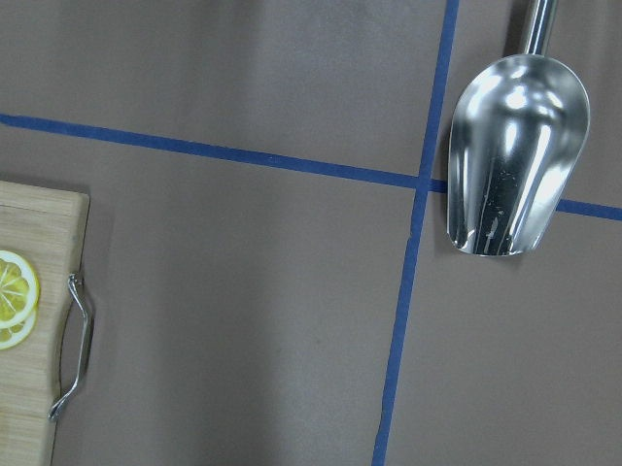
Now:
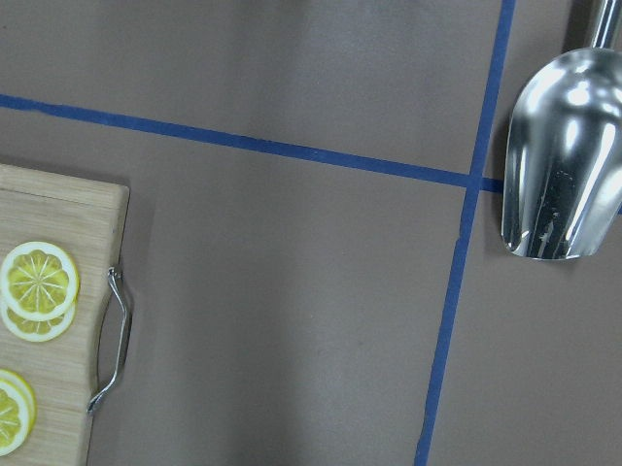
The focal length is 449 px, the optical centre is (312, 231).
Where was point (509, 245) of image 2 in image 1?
[455, 242]
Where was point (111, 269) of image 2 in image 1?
[71, 276]
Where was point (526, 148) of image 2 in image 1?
[468, 150]
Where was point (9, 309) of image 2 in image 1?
out of view
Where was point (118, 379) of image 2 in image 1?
[80, 384]
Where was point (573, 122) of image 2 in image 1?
[513, 125]
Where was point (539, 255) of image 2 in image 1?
[485, 252]
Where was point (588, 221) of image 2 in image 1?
[529, 218]
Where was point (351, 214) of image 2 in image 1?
[306, 216]
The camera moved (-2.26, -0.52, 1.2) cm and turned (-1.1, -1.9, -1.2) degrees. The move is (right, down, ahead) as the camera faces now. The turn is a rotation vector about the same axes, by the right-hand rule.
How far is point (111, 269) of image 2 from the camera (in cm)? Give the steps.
In image 1: (71, 276)
Lens distortion: small
With the camera's turn undone = (71, 276) rotated by (1.1, 1.9, 1.2) degrees = (89, 262)
Parallax in x = 89 - 111 = -22 px
Pixels from centre = 89 - 312 = -223 px
Depth = (focal length · move right - pixels from centre · move ahead) / parallax = (449 · (-2.26) - (-223) · 1.2) / (-22) = (-1014.74 - (-267.6)) / (-22) = -747.14 / (-22) = 34.0 cm
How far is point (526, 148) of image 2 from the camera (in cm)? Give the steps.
In image 1: (468, 150)
Lens distortion: small
With the camera's turn undone = (468, 150) rotated by (1.1, 1.9, 1.2) degrees = (487, 144)
Parallax in x = 487 - 526 = -39 px
Pixels from centre = 487 - 312 = 175 px
Depth = (focal length · move right - pixels from centre · move ahead) / parallax = (449 · (-2.26) - 175 · 1.2) / (-39) = (-1014.74 - 210) / (-39) = -1224.74 / (-39) = 31.4 cm
